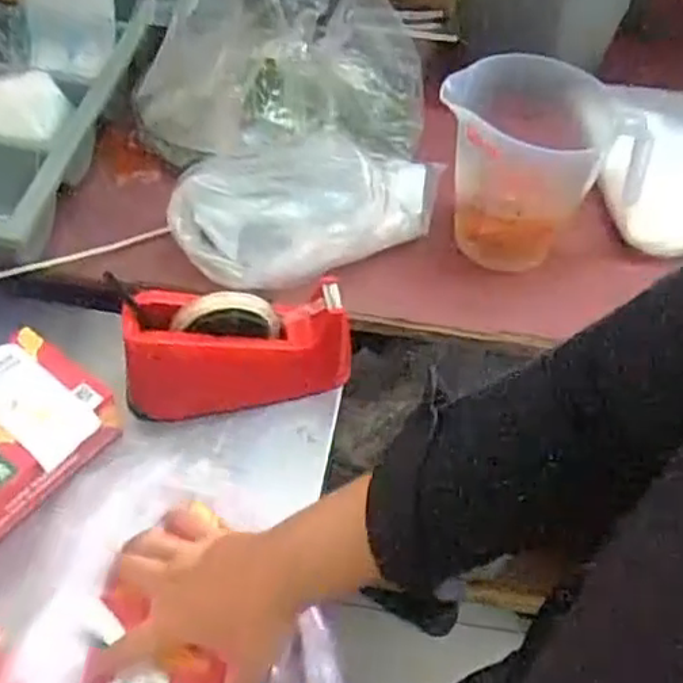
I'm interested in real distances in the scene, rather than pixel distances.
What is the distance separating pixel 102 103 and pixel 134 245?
0.176m

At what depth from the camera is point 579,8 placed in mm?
1083

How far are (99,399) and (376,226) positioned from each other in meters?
0.304

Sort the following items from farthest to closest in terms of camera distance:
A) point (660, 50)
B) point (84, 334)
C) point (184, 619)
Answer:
point (660, 50) > point (84, 334) > point (184, 619)

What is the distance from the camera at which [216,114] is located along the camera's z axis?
2.676 feet

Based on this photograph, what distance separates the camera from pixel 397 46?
2.992ft

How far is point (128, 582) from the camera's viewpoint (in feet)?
1.735

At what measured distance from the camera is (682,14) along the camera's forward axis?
1185mm

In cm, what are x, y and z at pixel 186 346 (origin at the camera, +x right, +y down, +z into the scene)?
(-13.1, 0.4, 67.1)

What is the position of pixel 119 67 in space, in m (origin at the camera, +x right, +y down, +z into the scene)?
(-0.243, -0.300, 0.847)

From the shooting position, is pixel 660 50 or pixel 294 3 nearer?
pixel 294 3

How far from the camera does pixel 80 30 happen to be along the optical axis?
912 millimetres

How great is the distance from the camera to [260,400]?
732 millimetres

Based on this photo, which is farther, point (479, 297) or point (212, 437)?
point (479, 297)

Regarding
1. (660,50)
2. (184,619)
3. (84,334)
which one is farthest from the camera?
(660,50)

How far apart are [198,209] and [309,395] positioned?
0.727 ft

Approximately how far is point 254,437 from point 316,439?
5.7cm

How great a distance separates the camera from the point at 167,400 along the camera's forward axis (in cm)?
70.7

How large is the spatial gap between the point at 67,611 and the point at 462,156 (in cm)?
50.6

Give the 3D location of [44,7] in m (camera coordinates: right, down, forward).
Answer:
(-0.345, -0.387, 0.893)

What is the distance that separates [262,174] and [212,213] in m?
0.067

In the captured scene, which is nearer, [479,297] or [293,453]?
[293,453]

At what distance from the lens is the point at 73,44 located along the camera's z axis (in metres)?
0.920
